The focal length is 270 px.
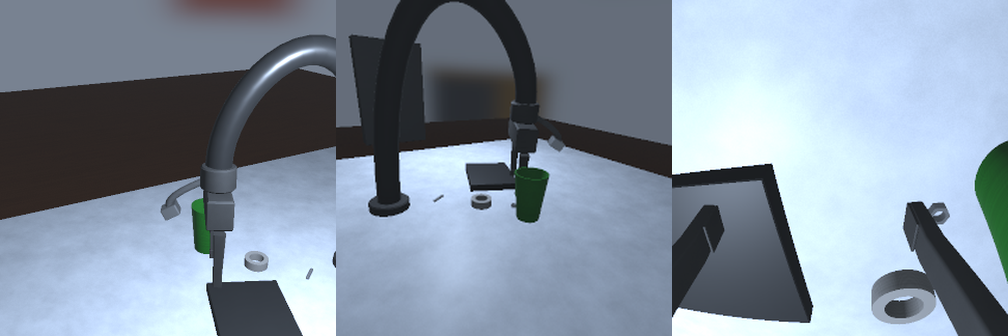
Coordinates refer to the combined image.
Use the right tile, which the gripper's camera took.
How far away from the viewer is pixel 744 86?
14.2 centimetres

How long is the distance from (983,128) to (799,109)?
10.6cm

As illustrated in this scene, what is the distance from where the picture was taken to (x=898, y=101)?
0.141 metres

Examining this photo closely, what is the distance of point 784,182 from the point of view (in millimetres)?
168

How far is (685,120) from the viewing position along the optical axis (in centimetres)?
15.2

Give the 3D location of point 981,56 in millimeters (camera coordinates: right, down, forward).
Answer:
(76, -60, 126)

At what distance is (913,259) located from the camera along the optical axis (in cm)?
19.2

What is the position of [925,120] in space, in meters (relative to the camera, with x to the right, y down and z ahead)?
(0.047, -0.026, 0.145)

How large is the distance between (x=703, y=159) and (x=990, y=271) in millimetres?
239

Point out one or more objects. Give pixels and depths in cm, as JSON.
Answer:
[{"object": "nut", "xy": [942, 215], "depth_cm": 17.0}, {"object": "box", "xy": [743, 254], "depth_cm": 17.3}]

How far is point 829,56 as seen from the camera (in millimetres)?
133

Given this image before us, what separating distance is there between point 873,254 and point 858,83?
12.1cm

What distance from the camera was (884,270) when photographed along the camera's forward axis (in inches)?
7.82

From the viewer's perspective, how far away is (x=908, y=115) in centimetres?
14.4
